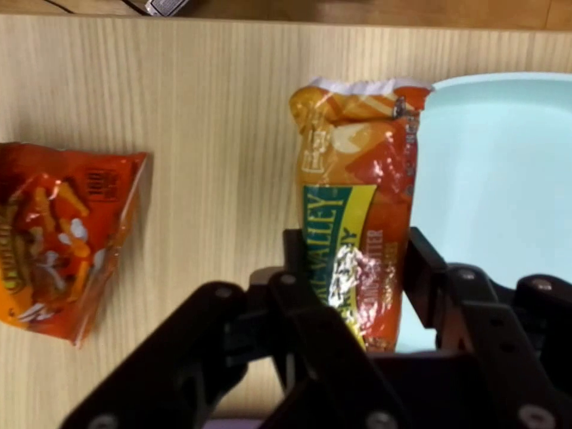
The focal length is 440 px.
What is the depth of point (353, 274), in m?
0.158
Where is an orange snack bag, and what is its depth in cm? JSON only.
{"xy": [36, 239], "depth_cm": 20.8}
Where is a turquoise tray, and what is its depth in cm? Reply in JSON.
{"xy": [519, 190], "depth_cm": 27.2}
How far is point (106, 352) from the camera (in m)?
0.278
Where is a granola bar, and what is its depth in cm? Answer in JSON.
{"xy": [355, 220], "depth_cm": 15.3}
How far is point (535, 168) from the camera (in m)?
0.269
